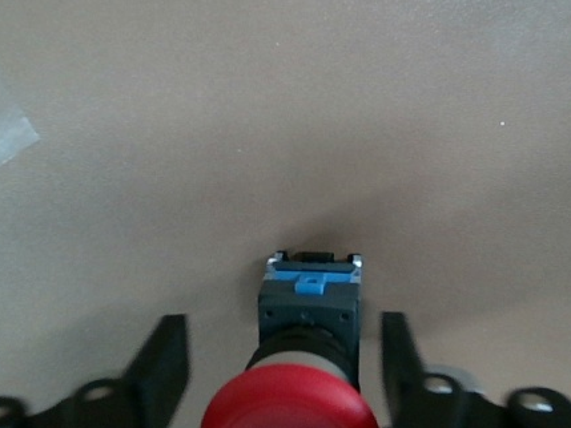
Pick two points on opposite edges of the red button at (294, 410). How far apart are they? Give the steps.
Real size ~ 3.5 cm
Edges: (206, 410), (370, 410)
Apparent size = 370 - 206 = 164 px
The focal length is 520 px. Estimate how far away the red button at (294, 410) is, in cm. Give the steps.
Depth = focal length * real size / apparent size = 520 * 3.5 / 164 = 11.1 cm
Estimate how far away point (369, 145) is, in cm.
17.2
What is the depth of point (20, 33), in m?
0.17
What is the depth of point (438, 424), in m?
0.10
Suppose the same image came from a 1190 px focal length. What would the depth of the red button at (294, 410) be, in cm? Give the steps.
Depth = focal length * real size / apparent size = 1190 * 3.5 / 164 = 25.4 cm
